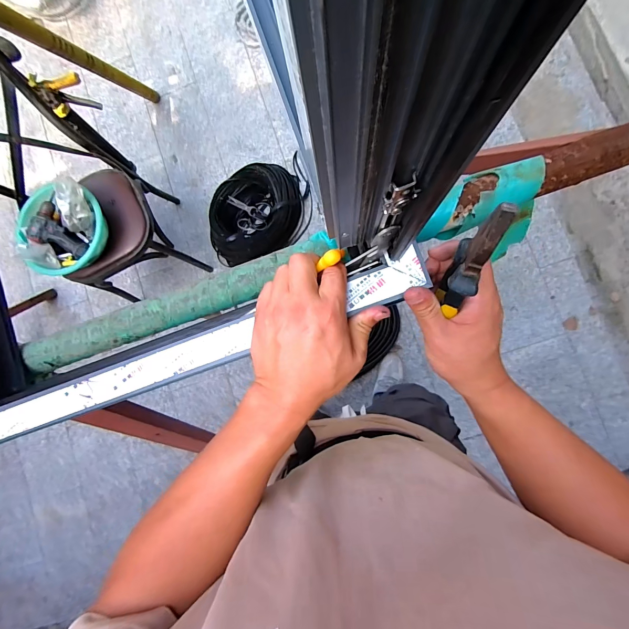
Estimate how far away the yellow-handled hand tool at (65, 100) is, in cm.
98.5
